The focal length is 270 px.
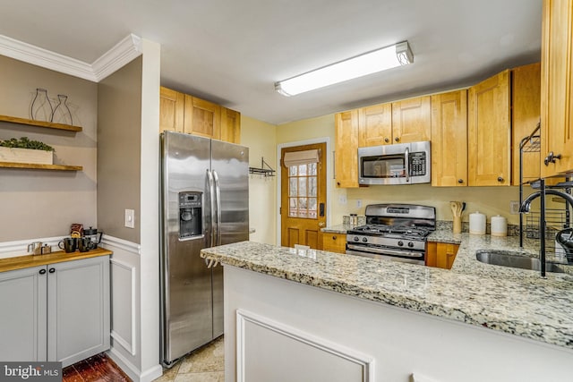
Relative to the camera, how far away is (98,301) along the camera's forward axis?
2.16m

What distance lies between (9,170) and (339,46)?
8.84ft

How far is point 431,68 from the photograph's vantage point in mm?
2395

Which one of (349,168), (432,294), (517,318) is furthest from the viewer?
(349,168)

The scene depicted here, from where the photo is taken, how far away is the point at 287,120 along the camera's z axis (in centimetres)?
410

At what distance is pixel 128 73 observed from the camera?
2.08 metres

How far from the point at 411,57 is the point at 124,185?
246cm

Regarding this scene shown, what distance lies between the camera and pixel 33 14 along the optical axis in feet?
5.45

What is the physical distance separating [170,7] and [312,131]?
259cm

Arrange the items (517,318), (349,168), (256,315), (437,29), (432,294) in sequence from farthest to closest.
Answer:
(349,168), (437,29), (256,315), (432,294), (517,318)

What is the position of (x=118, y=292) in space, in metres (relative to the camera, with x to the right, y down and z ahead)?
(-1.36, 0.83, 2.16)

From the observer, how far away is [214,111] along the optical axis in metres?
3.05

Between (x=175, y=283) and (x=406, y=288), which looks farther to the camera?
(x=175, y=283)

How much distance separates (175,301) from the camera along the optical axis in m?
2.09

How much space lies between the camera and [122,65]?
6.98 ft

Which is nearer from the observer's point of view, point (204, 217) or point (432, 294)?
point (432, 294)

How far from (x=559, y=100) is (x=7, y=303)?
308 cm

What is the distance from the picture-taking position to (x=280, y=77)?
260cm

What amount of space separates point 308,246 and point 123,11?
327cm

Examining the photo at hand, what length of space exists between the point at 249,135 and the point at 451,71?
2553 mm

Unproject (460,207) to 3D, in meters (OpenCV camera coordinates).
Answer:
(1.85, 0.17, 2.84)

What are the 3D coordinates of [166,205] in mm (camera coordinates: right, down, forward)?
(-917, 109, 2029)
